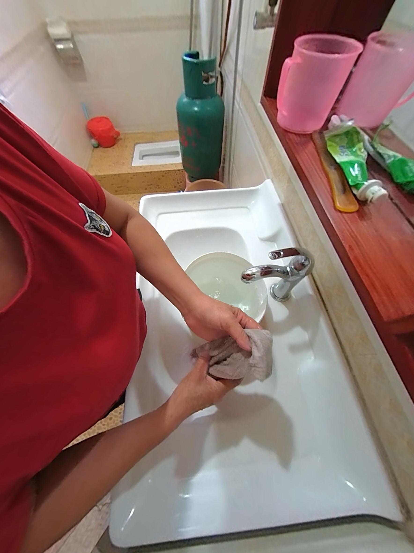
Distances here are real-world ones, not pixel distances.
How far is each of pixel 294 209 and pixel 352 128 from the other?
254 mm

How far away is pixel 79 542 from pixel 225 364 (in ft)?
4.297

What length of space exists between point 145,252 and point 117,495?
42.3 cm

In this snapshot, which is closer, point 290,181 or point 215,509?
point 215,509

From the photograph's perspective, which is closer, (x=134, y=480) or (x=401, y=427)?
(x=401, y=427)

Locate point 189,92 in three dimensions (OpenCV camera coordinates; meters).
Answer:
(-0.105, -1.114, 1.085)

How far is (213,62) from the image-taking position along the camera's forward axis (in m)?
0.980

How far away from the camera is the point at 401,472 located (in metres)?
0.289

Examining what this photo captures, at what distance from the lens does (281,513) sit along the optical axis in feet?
0.986

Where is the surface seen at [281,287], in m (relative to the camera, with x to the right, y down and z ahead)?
(0.203, 0.029, 0.490)

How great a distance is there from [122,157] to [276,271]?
208.4cm

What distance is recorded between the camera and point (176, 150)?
6.470ft

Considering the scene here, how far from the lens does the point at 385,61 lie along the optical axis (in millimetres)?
265

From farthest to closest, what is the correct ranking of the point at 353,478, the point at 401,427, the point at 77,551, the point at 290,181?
the point at 77,551 > the point at 290,181 > the point at 353,478 > the point at 401,427

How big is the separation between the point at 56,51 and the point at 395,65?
7.805ft

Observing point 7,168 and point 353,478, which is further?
point 353,478

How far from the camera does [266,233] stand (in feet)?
1.952

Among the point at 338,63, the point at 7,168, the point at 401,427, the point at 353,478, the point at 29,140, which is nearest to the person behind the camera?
the point at 7,168

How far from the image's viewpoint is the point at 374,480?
301 millimetres

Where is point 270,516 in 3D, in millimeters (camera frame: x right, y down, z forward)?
(105, 398, 298)

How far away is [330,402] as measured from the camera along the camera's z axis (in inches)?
15.00

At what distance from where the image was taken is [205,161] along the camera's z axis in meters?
1.291

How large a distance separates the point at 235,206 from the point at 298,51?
1.325 ft
